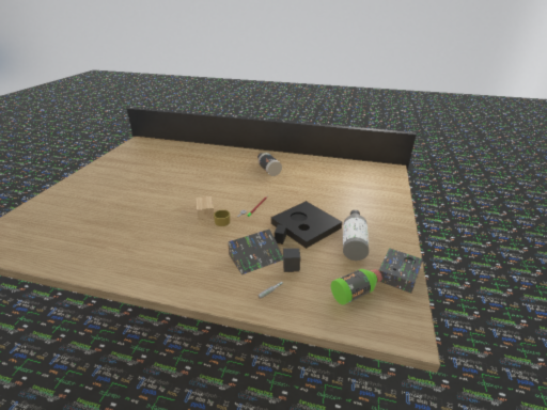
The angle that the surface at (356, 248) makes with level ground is 90 degrees.
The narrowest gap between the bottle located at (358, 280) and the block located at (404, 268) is 11 millimeters.
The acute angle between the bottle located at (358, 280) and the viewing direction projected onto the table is 61 degrees.
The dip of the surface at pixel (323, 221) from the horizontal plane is 0 degrees.
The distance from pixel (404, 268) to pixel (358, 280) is 141 millimeters.
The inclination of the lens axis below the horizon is 32 degrees.
